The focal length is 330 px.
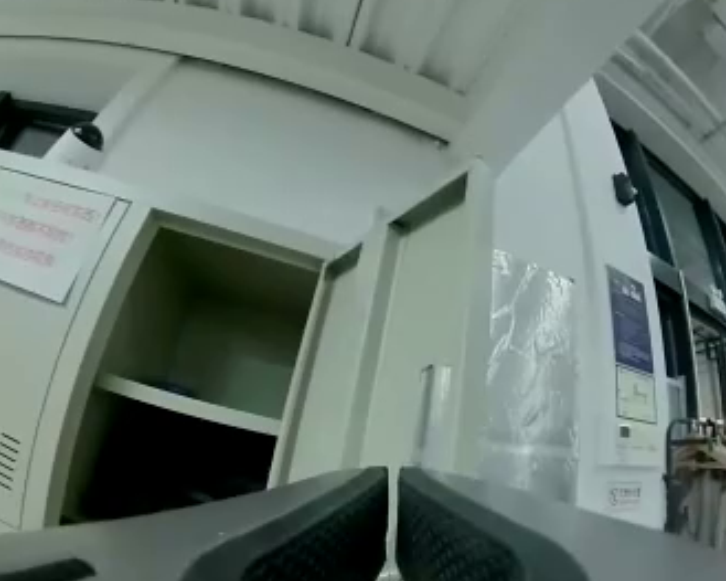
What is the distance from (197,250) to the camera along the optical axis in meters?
0.475

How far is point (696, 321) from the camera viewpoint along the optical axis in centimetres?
188.1

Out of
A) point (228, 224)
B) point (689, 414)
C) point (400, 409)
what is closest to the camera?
point (400, 409)

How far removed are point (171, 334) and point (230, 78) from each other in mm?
1029

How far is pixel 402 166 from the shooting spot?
117.4 centimetres

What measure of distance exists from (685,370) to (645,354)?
1.081 m

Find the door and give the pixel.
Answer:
[415,374]

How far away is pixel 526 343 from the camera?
511mm

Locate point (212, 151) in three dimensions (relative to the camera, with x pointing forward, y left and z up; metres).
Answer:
(1.007, 0.483, 0.445)

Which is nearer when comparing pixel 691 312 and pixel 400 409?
pixel 400 409

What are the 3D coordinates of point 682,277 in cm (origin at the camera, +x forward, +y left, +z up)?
(184.4, -235.9, 13.8)

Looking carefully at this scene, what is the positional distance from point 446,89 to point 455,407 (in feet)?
4.580

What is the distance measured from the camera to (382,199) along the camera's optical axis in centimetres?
109.3

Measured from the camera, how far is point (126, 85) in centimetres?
98.8

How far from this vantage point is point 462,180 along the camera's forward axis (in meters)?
0.254

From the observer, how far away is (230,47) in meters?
1.050

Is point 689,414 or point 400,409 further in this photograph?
point 689,414

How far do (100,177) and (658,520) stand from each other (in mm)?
1954
